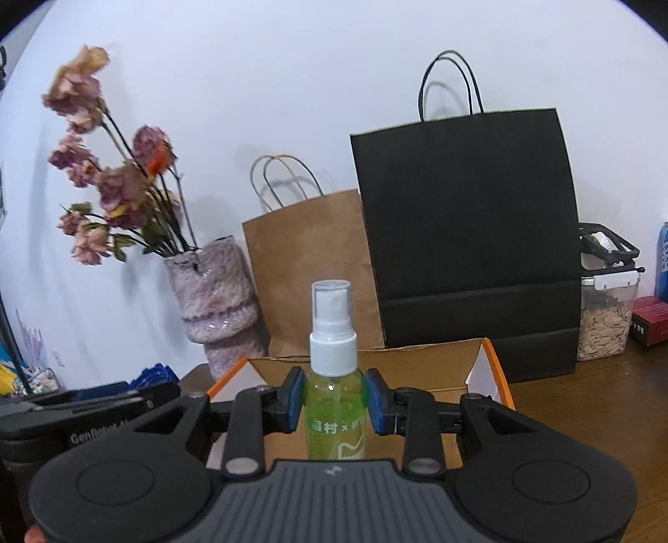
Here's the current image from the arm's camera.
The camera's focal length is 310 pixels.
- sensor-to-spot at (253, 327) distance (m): 0.53
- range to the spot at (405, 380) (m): 0.38
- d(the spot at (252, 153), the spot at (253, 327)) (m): 0.30
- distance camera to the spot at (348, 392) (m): 0.13
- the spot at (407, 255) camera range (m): 0.35
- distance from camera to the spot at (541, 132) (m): 0.25
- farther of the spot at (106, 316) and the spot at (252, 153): spot at (106, 316)
